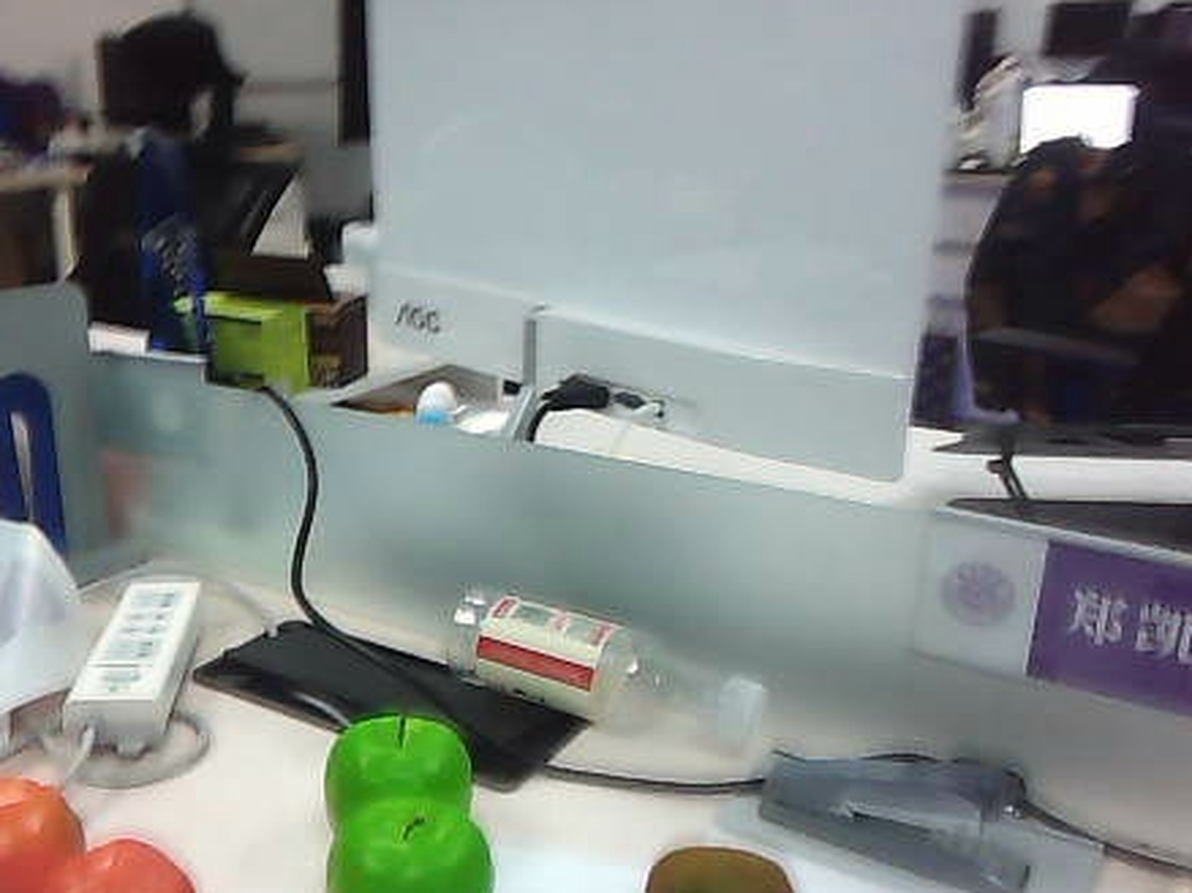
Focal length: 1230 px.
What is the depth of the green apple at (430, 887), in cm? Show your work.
Actual size ~ 7.3 cm
Opposite edges: (330, 887), (491, 887)
Apparent size = 491 - 330 = 161 px
Depth = focal length * actual size / apparent size = 1230 * 7.3 / 161 = 55.8 cm
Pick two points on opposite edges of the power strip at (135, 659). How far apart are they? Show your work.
Actual size ~ 6.5 cm
Opposite edges: (95, 645), (183, 676)
Apparent size = sqrt((183 - 95)**2 + (676 - 645)**2) = 93 px
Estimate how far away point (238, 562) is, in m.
1.024
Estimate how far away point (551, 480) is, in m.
0.818
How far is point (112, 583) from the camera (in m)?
1.008
